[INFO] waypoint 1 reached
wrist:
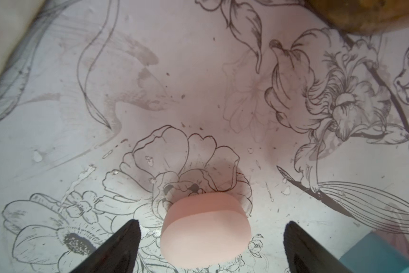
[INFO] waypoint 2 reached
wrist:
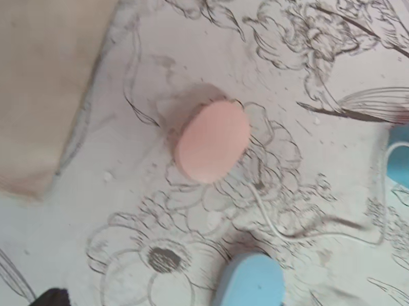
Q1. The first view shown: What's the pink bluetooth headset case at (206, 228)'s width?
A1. Around 0.056 m.

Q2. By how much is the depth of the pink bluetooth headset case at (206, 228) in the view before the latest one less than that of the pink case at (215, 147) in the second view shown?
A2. 0.140 m.

